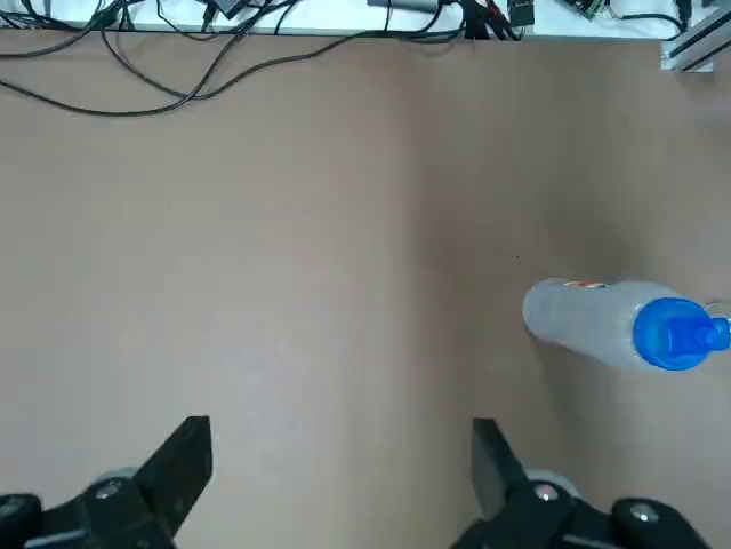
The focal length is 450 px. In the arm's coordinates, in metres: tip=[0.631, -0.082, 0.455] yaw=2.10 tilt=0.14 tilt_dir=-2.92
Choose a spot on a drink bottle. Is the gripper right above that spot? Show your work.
Drink bottle: pixel (624, 326)
Where the gripper would land: (353, 319)
Gap right in the picture: about 0.254 m
Gap up in the picture: about 0.008 m
Picture right, in the arm's axes = (cos(yaw), sin(yaw)) = (cos(2.10), sin(2.10)) = (-0.505, 0.863)
Picture up, in the arm's axes = (-sin(yaw), cos(yaw)) = (-0.863, -0.505)
Move = gap right * picture right + gap up * picture up = 0.254 * (-0.505, 0.863) + 0.008 * (-0.863, -0.505) = (-0.135, 0.215) m
New position = tip + move = (0.631, -0.082) + (-0.135, 0.215) = (0.496, 0.133) m
Length of the move = sqrt((-0.135)^2 + 0.215^2) = 0.254 m
Lined up (within 0.02 m)? 0.254 >= 0.02, so no
